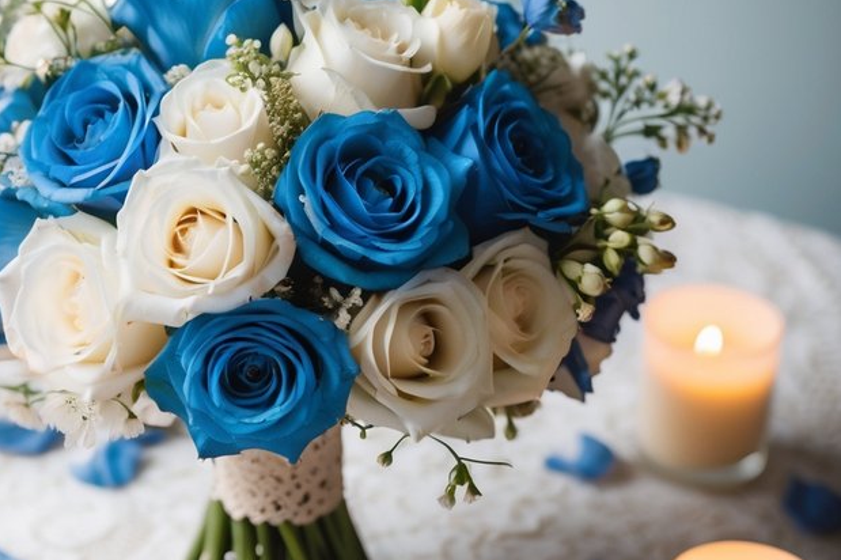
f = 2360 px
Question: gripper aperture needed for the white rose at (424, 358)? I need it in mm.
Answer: 49 millimeters

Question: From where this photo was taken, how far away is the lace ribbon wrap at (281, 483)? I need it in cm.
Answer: 80.7 centimeters

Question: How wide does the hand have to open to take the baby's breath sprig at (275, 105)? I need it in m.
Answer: 0.021 meters

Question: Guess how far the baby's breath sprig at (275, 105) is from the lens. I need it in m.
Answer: 0.724 meters

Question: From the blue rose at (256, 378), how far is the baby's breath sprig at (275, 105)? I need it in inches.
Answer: 3.3 inches

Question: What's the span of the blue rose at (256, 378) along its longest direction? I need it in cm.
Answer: 6.2 centimeters

